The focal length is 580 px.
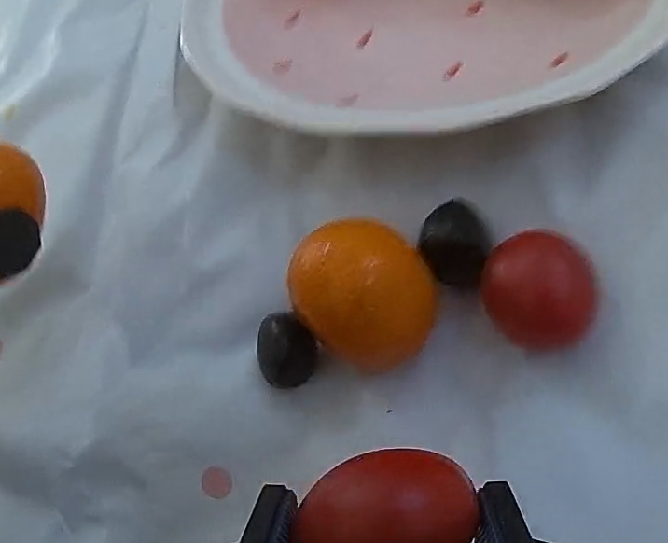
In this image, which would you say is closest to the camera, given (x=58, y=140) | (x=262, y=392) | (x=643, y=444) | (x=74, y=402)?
(x=643, y=444)

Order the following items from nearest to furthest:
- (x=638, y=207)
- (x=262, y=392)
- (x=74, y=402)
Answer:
(x=638, y=207)
(x=262, y=392)
(x=74, y=402)

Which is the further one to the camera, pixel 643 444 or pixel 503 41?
pixel 503 41

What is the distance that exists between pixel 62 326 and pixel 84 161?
72 mm

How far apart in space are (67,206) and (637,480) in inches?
9.12

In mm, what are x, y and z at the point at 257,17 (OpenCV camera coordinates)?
(-34, -108, 225)

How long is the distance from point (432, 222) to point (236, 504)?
0.336 feet

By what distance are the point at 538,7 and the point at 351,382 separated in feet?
0.485

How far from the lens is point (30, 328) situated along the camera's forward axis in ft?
0.712

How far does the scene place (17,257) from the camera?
0.143m

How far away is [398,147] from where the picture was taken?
0.605 feet

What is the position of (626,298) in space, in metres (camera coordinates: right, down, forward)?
(0.077, 0.005, 0.138)

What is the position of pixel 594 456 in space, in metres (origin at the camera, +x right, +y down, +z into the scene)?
(0.065, 0.045, 0.127)

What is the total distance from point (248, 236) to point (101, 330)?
0.225ft

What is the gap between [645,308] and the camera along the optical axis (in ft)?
0.439

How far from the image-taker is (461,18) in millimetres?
196

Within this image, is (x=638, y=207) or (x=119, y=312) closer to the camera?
(x=638, y=207)

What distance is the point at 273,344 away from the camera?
0.169 m

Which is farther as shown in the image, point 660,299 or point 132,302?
point 132,302

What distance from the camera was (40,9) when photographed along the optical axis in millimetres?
291

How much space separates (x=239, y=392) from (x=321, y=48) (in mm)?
132

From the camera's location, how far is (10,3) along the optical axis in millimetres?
317

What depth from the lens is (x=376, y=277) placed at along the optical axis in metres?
0.147
